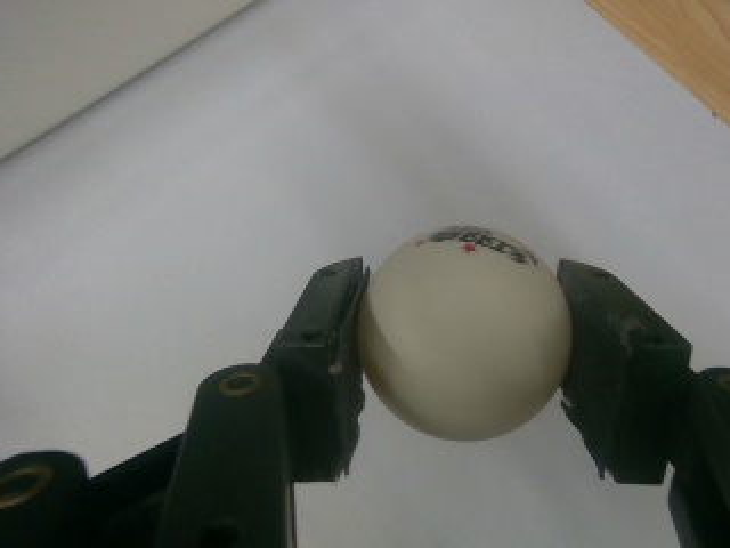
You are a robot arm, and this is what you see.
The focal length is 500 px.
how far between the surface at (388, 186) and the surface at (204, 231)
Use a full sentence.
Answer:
A string stretched from the surface at (388, 186) to the surface at (204, 231) would measure 95 mm.
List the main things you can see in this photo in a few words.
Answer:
Dark gripper, ball, white surface, wood-coloured edge
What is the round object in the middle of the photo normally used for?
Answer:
It looks like a table tennis ball, which is hit back and forth with paddles in a game.
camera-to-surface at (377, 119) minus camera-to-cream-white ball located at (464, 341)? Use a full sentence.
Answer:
Subtracting the depth of the cream-white ball located at (464, 341) from that of the surface at (377, 119) gives 195 mm.
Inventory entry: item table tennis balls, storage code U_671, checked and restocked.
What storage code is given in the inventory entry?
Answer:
U_671
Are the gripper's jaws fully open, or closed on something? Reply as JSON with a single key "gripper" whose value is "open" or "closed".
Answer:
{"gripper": "closed"}
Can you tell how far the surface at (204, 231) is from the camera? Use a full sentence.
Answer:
The z-distance from the camera to the surface at (204, 231) is 254 mm.
